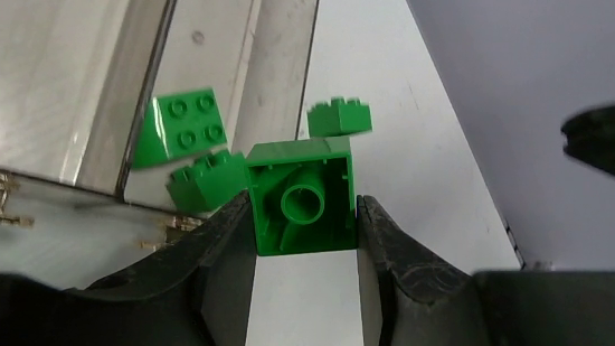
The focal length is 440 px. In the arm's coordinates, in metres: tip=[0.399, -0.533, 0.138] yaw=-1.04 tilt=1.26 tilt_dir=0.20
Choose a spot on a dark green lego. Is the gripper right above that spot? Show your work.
Dark green lego: pixel (181, 122)
Where the gripper would land: (307, 203)
Offset right in the image: about -0.003 m
Offset up in the image: about 0.049 m
Image right, in the arm's axes = (cos(yaw), sin(yaw)) = (cos(-1.04), sin(-1.04)) = (0.506, -0.862)
Image up, in the arm's axes = (-sin(yaw), cos(yaw)) = (0.862, 0.506)
Move = offset right * image right + offset up * image up = -0.003 * (0.506, -0.862) + 0.049 * (0.862, 0.506) = (0.041, 0.027) m
New position = tip + move = (0.399, -0.533) + (0.041, 0.027) = (0.440, -0.506) m
Length of the move = sqrt(0.041^2 + 0.027^2) = 0.049 m
Lined up (within 0.02 m)? 0.049 >= 0.02, so no
